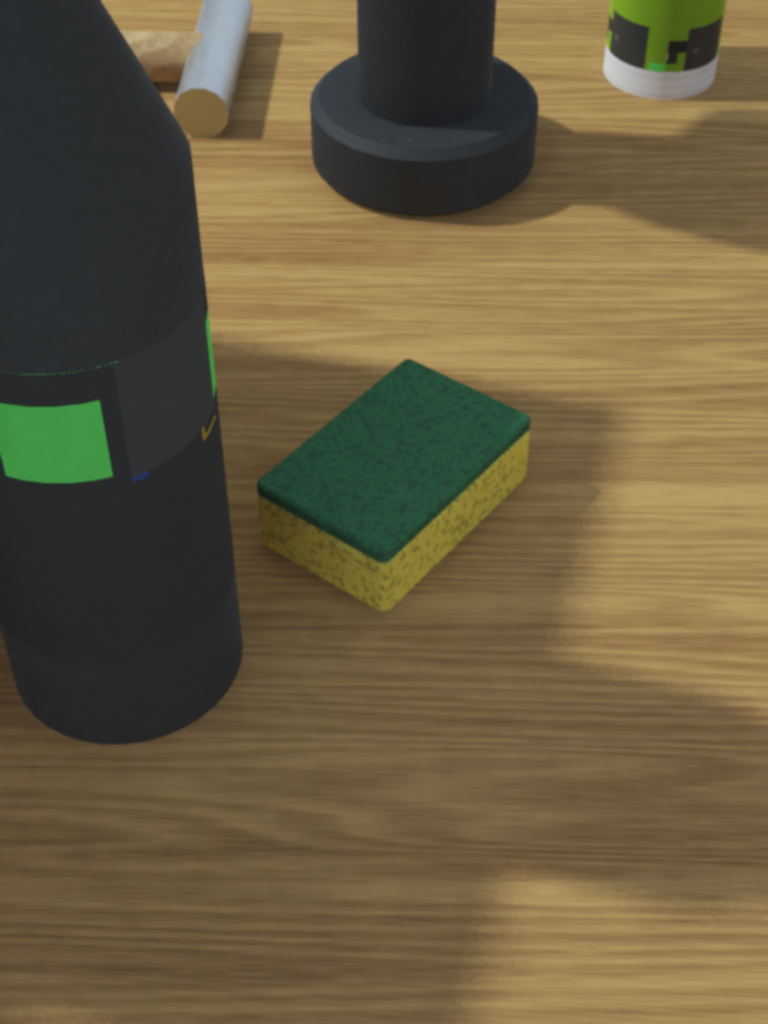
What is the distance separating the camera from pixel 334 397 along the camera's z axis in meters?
0.60

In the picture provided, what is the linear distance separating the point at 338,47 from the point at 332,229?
0.17 meters

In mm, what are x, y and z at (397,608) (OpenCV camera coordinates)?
(5, 33, 517)

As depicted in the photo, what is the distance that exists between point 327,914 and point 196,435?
0.467 ft

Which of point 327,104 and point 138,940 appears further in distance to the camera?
point 327,104

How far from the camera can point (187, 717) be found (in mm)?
479

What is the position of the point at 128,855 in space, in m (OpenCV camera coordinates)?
(-0.076, 0.102, 0.447)

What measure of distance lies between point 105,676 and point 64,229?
0.16 m

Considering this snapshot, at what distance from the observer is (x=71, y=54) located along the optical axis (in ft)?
1.10

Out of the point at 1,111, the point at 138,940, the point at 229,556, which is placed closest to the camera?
the point at 1,111

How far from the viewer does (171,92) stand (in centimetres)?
77.0

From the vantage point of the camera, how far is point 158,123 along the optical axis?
0.36 metres

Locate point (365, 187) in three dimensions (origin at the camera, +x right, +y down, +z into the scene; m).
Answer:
(-0.008, -0.147, 0.682)

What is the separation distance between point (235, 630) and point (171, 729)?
37 mm

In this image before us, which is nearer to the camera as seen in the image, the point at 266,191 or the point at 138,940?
the point at 138,940

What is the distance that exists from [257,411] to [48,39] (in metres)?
0.27

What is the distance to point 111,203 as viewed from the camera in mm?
349

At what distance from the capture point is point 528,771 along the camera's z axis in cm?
46.8

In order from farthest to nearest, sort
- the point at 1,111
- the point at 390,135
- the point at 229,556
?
the point at 390,135 → the point at 229,556 → the point at 1,111

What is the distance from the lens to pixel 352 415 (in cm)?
54.2

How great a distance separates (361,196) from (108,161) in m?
0.35

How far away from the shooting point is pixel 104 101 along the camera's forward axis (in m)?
0.34

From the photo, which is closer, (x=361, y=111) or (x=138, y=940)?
(x=138, y=940)
